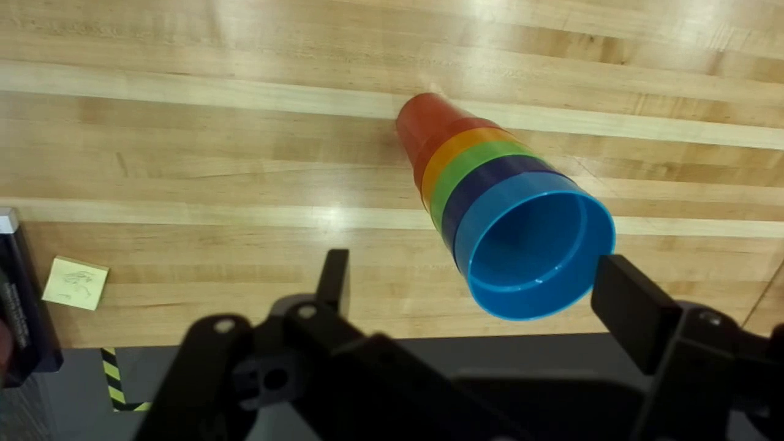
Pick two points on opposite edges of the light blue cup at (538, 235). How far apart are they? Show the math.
Physical size: about 9.1 cm
Opposite edges: (484, 309), (576, 185)
Apparent size = sqrt((576 - 484)^2 + (309 - 185)^2) = 154 px
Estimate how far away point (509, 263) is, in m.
0.315
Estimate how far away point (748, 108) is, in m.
0.546
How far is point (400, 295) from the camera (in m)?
0.584
